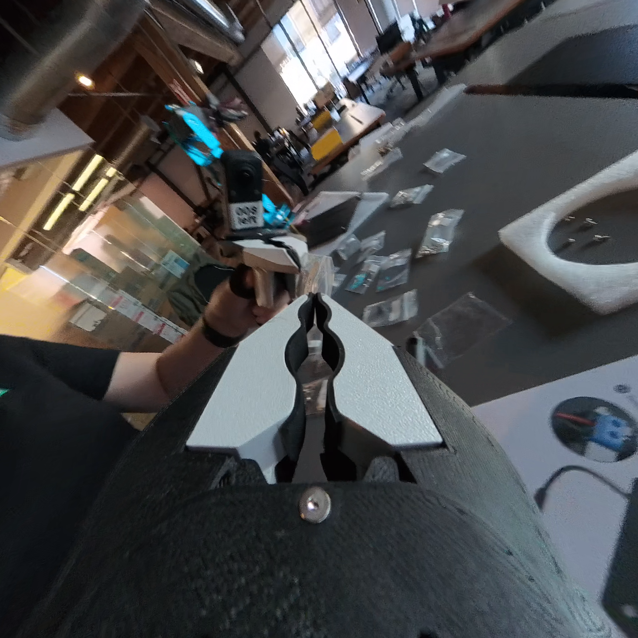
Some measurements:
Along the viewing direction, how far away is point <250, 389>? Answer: About 0.079 m
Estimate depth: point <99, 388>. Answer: About 0.382 m
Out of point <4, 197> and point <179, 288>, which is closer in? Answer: Point <179, 288>
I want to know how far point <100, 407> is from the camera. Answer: About 0.336 m
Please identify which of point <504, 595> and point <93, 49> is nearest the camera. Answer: Point <504, 595>
